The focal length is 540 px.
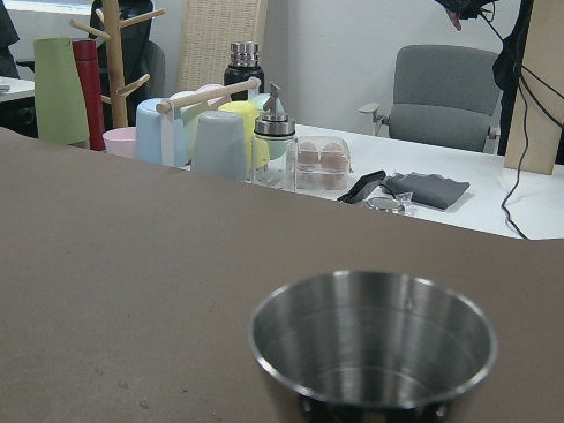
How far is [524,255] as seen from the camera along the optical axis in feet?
1.560

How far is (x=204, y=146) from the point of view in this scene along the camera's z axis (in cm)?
69.0

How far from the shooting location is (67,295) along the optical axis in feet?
1.317

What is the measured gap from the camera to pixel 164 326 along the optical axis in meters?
0.369

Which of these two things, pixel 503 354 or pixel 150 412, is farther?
pixel 503 354

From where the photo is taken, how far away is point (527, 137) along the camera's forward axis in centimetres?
101.6

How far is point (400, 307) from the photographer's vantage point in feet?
0.678

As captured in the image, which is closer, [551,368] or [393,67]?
[551,368]

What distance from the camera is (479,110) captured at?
6.853ft

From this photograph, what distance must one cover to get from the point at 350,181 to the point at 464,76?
54.60 inches

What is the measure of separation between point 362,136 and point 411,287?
1066 millimetres

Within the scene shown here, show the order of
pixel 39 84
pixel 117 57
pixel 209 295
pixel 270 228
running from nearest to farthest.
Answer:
pixel 209 295
pixel 270 228
pixel 39 84
pixel 117 57

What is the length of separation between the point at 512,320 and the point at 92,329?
29.2 centimetres

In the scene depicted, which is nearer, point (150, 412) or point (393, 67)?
point (150, 412)

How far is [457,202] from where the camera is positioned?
88.1 centimetres

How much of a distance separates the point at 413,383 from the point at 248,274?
244 millimetres

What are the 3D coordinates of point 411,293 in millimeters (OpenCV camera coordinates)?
(50, 32, 205)

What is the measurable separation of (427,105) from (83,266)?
6.389ft

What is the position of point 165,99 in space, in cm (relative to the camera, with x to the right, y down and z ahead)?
(-15.1, -14.5, 70.6)

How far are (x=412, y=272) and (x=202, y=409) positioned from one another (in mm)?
216

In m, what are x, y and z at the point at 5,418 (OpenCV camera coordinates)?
(-0.145, 0.109, 0.292)

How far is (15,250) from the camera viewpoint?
46.4cm

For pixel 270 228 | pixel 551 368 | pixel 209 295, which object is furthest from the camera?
pixel 270 228
